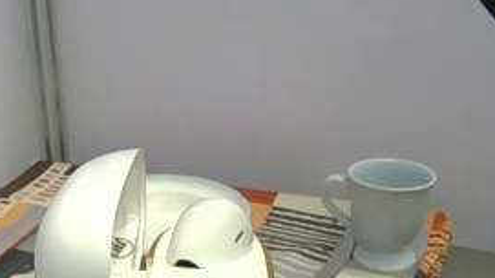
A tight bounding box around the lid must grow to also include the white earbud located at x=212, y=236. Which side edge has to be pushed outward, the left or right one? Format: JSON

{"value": "right"}

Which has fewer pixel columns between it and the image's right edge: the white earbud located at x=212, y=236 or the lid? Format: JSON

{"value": "the white earbud"}

